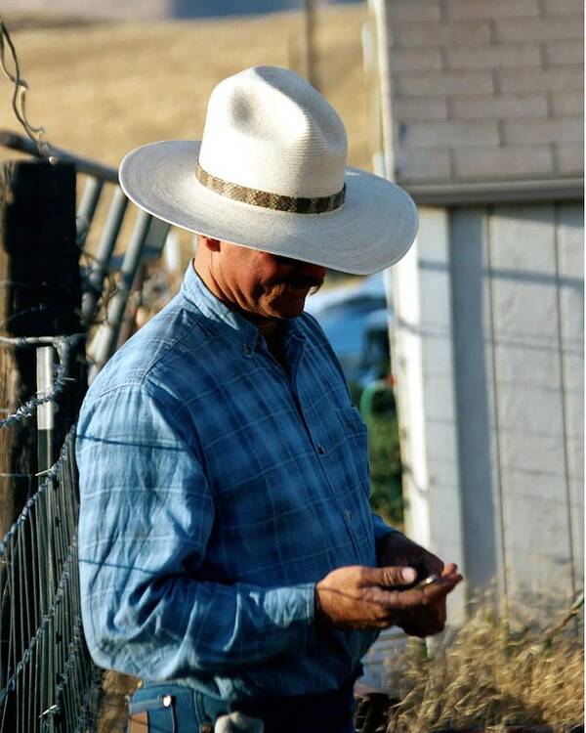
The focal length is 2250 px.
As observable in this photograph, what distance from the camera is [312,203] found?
4.14 m

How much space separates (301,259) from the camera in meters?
3.86

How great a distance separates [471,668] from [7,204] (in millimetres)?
2459

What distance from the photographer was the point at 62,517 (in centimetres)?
504

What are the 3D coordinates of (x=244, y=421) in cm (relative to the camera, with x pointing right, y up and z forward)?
(-8, -9, 386)

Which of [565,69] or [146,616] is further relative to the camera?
[565,69]

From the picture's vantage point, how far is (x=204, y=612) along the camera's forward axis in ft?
11.7

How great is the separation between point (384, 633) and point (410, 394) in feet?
7.53

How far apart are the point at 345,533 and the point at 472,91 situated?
5.41 m

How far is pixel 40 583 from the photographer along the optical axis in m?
4.56

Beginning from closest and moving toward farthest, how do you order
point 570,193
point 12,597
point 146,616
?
point 146,616 → point 12,597 → point 570,193

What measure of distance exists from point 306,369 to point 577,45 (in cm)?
530

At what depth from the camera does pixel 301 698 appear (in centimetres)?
390

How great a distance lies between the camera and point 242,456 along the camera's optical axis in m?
3.79

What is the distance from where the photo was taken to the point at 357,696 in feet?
18.8

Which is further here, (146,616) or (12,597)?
(12,597)

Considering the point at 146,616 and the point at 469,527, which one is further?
the point at 469,527

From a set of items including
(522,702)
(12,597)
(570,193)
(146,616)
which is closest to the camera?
(146,616)

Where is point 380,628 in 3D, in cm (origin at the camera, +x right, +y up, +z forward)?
(15, -44, 377)

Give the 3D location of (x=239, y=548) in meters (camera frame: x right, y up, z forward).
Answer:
(-0.09, -0.31, 3.79)

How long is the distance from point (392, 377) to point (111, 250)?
799 centimetres

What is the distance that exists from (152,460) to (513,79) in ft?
19.5

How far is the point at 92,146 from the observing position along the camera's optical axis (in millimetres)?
72878
